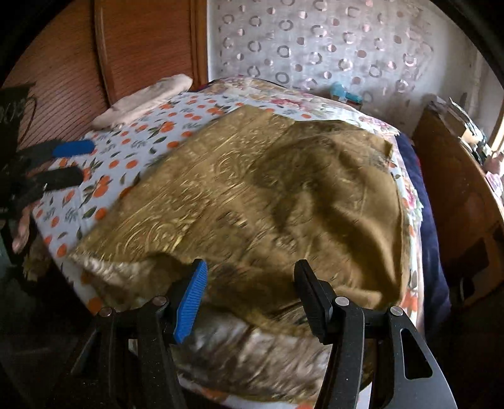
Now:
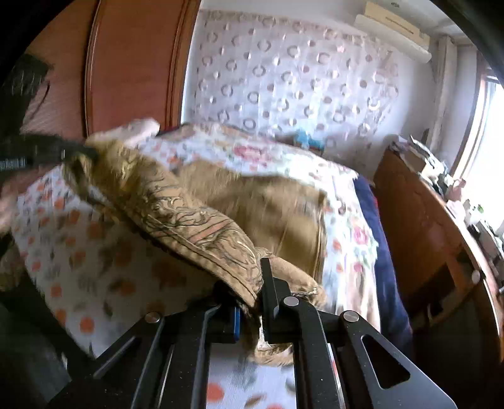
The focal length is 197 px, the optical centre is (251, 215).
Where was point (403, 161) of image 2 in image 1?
[442, 123]
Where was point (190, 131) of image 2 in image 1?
[222, 87]
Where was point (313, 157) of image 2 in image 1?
[353, 111]
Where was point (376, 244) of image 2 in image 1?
[422, 206]
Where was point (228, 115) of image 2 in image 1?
[259, 70]
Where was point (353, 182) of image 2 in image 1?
[396, 138]
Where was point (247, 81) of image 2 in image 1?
[275, 36]
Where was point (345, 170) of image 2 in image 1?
[386, 125]
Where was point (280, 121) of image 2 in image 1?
[314, 75]
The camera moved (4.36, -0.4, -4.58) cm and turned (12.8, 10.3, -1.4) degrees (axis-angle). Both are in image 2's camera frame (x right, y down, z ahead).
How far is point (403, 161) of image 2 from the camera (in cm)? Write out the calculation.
Same point in image 1: (442, 123)
Lens distortion: too large to triangulate
Depth ≈ 136.1 cm
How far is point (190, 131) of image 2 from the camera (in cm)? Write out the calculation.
Same point in image 1: (222, 87)
Lens distortion: too large to triangulate
Depth ≈ 132.1 cm
